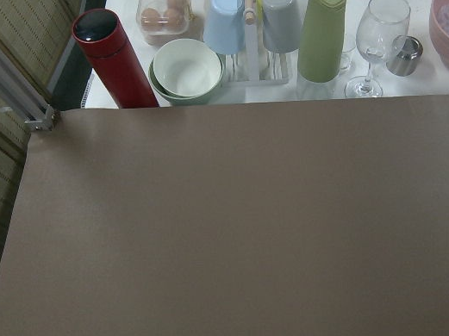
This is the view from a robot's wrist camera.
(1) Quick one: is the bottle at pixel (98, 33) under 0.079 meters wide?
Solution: Yes.
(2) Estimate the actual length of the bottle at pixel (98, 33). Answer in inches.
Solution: Approximately 6.1 inches.
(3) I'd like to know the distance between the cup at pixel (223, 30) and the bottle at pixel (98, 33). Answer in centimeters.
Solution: 19.7 centimeters or so.
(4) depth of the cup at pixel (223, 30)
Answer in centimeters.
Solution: Maybe 65.5 centimeters.
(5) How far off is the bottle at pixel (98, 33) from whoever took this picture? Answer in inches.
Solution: That's 21.3 inches.
